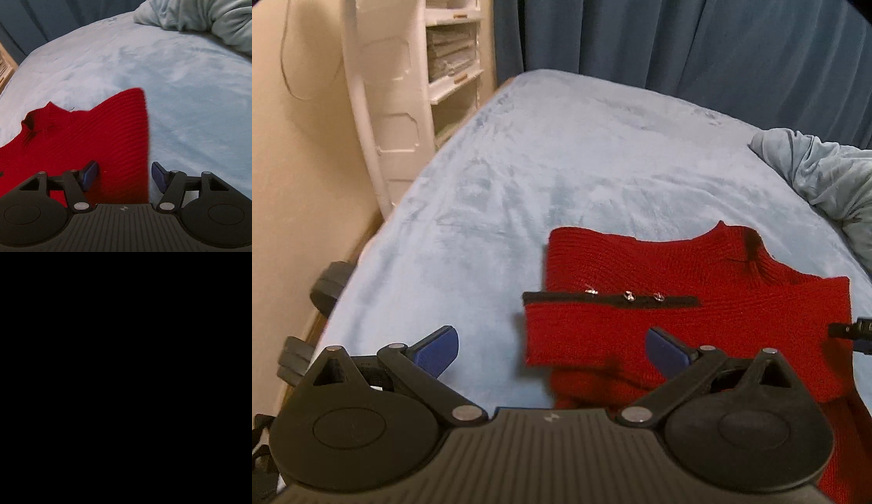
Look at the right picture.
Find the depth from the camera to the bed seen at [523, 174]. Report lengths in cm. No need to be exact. About 42 centimeters
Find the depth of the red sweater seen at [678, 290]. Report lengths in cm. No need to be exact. About 26 centimeters
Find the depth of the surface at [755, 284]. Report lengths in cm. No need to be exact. About 29 centimeters
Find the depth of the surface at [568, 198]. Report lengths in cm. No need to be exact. About 39 centimeters
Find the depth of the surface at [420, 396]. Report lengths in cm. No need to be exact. About 6 centimeters
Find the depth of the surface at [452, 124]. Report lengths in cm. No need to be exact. About 88 centimeters
